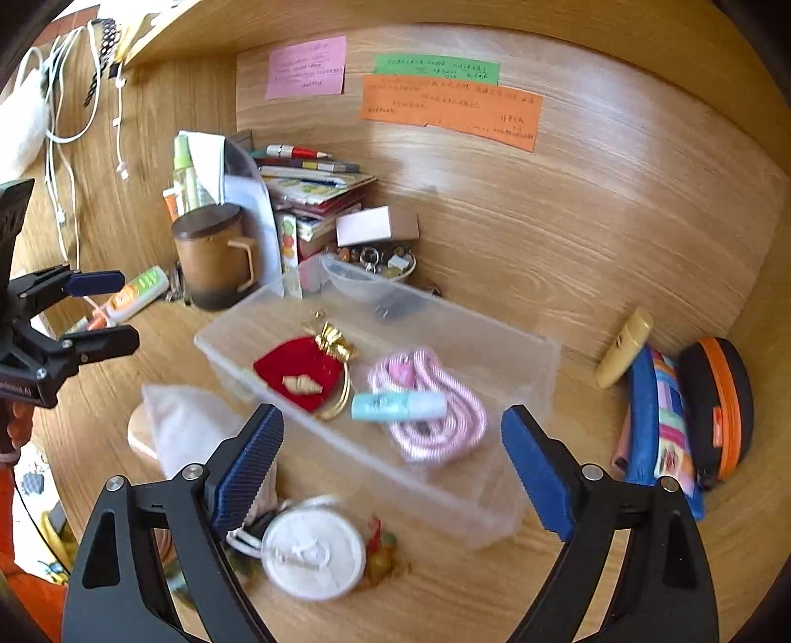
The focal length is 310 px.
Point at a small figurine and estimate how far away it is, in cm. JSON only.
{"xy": [381, 554], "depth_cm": 15.7}
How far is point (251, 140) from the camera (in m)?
0.39
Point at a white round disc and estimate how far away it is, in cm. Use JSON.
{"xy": [312, 554], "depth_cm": 14.1}
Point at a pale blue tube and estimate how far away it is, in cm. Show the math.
Position in the image: (396, 407)
Edge pixels: (351, 407), (447, 407)
Apparent span = 447 - 351 = 96 px
Real span ≈ 7.3 cm
Depth = focal length × real span / apparent span = 310 × 7.3 / 96 = 23.6 cm
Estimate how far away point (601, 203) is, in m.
0.24
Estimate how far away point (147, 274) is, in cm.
33.5
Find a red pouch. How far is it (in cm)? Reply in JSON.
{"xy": [297, 371], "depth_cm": 26.0}
